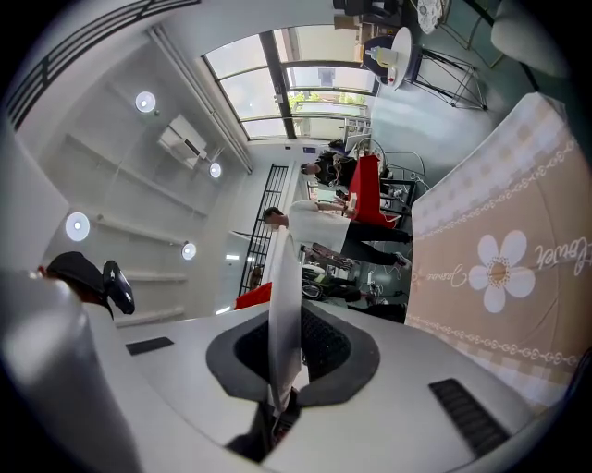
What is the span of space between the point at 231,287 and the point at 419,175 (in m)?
8.310

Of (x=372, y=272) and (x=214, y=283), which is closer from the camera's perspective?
(x=372, y=272)

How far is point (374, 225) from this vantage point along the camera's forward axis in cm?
131.4

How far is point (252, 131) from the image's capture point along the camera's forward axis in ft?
15.065

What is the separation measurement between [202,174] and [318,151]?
4.576 meters

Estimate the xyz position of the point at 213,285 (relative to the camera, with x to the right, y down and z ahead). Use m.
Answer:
(-4.001, 2.493, 5.839)

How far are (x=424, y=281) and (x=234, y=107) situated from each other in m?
5.927

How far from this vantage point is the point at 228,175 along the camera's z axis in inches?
235.91

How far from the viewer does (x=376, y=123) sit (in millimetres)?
2846

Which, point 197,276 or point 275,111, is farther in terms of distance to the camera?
point 197,276

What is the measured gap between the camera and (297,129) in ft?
13.951

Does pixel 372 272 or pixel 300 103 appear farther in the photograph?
pixel 300 103

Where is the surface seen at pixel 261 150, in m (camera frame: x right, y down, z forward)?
(-1.461, -3.292, 5.059)

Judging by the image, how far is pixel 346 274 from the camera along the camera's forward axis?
468.1 centimetres

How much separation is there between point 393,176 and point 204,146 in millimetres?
5341

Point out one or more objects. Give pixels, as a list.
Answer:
- tablecloth (518, 203)

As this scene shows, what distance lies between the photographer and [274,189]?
219.69 inches

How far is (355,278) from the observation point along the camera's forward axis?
3381 mm
